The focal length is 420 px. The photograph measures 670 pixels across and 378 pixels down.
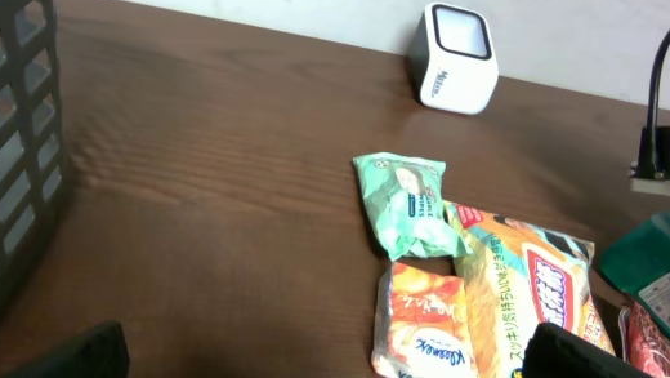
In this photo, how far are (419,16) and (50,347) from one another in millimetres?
541

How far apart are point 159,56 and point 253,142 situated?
0.530 feet

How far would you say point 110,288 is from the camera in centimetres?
23.5

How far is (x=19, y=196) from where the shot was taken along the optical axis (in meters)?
0.199

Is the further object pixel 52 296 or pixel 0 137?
pixel 52 296

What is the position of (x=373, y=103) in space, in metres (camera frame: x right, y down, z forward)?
(0.042, -0.096, 0.476)

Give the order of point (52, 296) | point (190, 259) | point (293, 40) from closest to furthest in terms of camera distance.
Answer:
point (52, 296) → point (190, 259) → point (293, 40)

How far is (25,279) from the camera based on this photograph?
0.225 meters

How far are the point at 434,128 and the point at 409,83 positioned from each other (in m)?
0.098

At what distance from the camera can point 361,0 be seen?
544mm

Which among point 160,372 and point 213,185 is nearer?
point 160,372

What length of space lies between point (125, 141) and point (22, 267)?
0.135 metres

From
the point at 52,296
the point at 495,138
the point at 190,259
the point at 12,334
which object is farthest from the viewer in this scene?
the point at 495,138

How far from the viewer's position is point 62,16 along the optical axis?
0.446 m

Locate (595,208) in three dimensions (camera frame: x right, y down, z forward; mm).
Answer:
(272, 20, 440)

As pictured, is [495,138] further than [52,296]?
Yes

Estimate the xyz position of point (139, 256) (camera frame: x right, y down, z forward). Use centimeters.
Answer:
(-12.2, 4.2, 25.6)

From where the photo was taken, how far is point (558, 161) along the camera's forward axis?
19.38 inches

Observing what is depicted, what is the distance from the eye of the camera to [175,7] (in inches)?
20.71

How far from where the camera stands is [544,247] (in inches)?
11.63

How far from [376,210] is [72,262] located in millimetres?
205

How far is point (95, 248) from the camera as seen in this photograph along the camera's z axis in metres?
0.251

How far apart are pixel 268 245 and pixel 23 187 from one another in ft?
0.477
